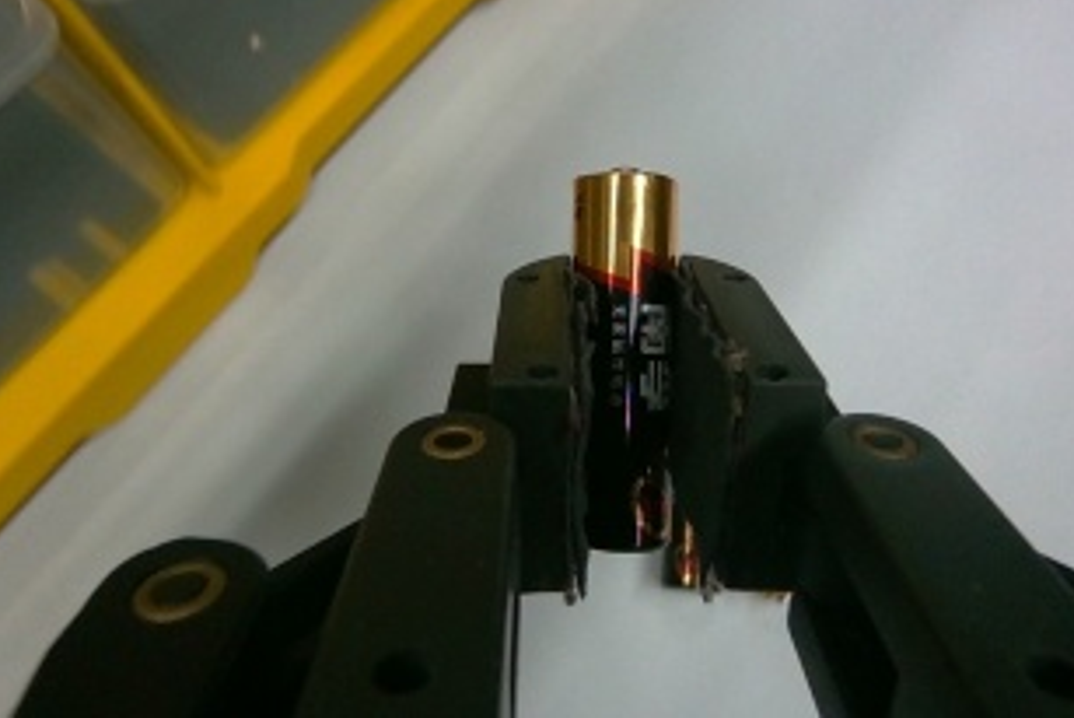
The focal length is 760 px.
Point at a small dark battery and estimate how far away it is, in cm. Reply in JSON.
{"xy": [620, 197], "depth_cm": 9.1}
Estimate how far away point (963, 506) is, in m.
0.06
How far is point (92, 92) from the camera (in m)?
0.15
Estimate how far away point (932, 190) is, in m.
0.22
